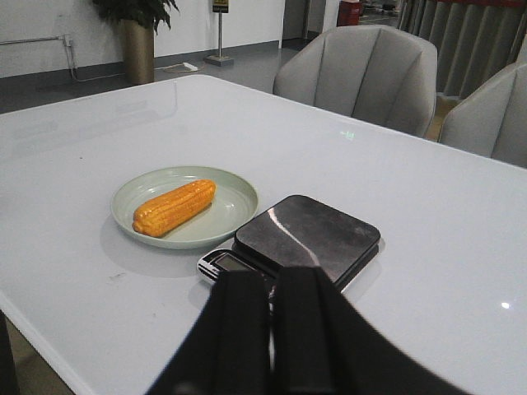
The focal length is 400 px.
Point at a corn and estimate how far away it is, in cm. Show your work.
Position in the image: (165, 211)
Endpoints: (166, 192), (183, 221)
Size in the image = √((183 - 166)² + (221 - 192)²) = 34 px
Physical size ≈ 4.4 cm
Depth = focal length · physical size / size in the image = 400 · 4.4 / 34 = 51.8 cm
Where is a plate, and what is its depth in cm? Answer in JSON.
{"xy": [235, 202], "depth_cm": 59.1}
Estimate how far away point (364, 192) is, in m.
0.66
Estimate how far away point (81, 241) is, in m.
0.51
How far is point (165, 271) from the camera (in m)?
0.47
